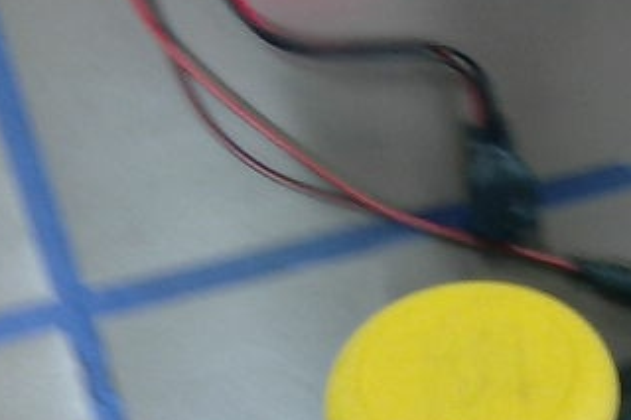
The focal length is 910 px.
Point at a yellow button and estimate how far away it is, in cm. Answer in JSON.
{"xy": [474, 397], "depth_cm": 13.2}
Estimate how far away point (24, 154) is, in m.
0.27
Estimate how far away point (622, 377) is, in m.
0.26
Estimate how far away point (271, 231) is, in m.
0.28
